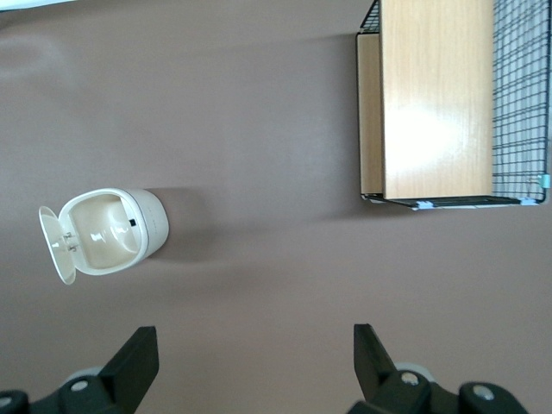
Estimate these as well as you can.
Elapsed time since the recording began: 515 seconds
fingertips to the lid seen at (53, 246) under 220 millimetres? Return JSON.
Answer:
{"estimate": false}
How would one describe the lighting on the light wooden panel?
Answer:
A bright, soft-edged glare reflects from the panel's surface.
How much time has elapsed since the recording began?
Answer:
515 seconds
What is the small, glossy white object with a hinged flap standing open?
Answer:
It appears to be a small white bin or container with its lid open.
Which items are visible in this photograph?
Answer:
The photograph shows a small white container with an open lid, a black wire mesh structure with light wooden panels, and two dark gripper fingers on a plain surface.
